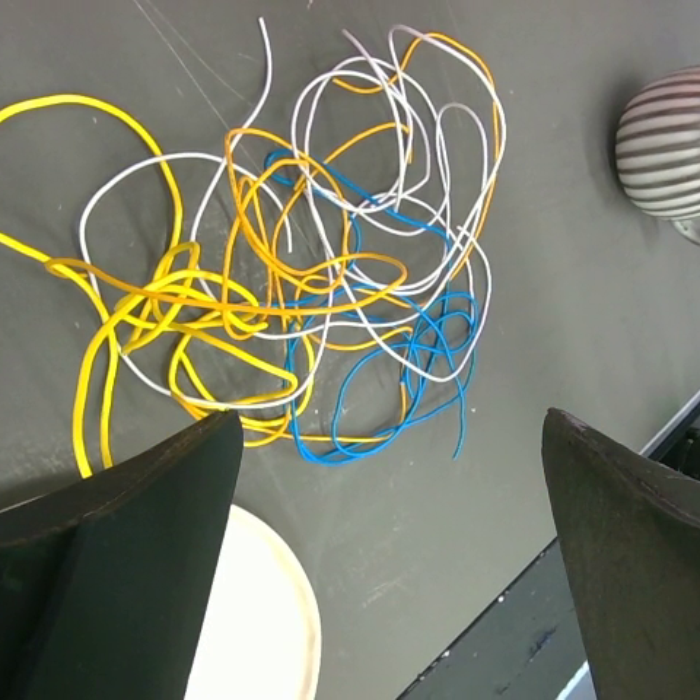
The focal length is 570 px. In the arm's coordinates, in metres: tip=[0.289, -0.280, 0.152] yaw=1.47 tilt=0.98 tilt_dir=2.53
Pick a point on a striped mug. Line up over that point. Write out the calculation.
Striped mug: pixel (694, 134)
Spot straight below the gripper: (216, 379)
Error right in the picture ≈ 0.279 m
Error up in the picture ≈ 0.142 m
Picture right, in the arm's axes = (cos(yaw), sin(yaw)) = (cos(1.47), sin(1.47)) = (0.101, 0.995)
Picture up, in the arm's axes = (-sin(yaw), cos(yaw)) = (-0.995, 0.101)
Move = error right × picture right + error up × picture up = 0.279 × (0.101, 0.995) + 0.142 × (-0.995, 0.101) = (-0.113, 0.292) m
Target = tip + move = (0.289, -0.280) + (-0.113, 0.292) = (0.176, 0.012) m
Distance to move = √((-0.113)² + 0.292²) = 0.313 m
Lined up before moving (within 0.02 m)? 0.313 ≥ 0.02, so no
